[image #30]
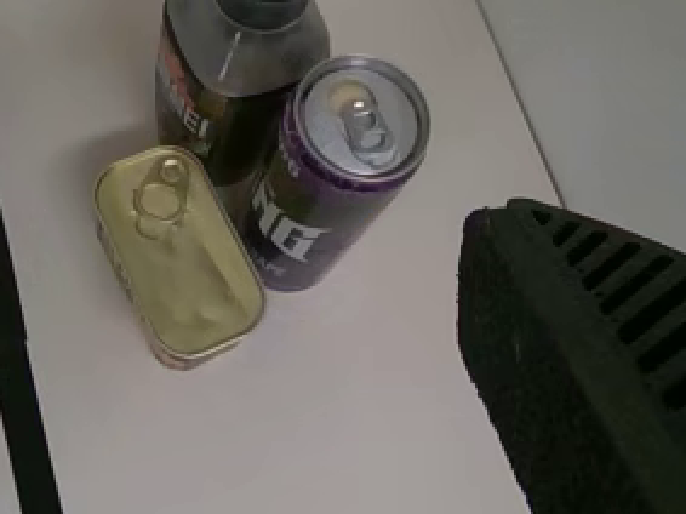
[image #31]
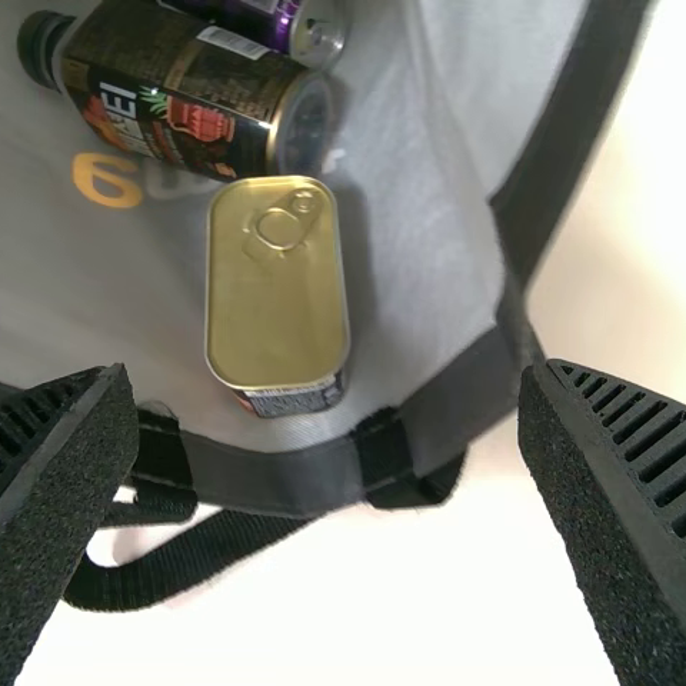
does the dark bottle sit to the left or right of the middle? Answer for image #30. Left.
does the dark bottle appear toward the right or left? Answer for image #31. Left.
